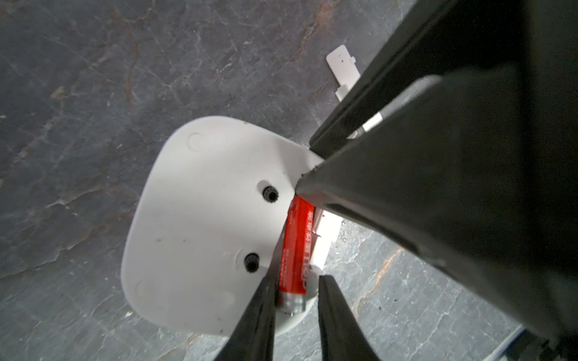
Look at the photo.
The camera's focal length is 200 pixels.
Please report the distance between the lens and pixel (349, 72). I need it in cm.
13.8
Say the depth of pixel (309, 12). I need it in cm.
12.9
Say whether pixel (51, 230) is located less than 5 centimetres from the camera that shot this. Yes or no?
No.
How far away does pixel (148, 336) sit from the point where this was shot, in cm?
11.6
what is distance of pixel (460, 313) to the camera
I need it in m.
0.192
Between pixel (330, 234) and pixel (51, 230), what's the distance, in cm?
13.8
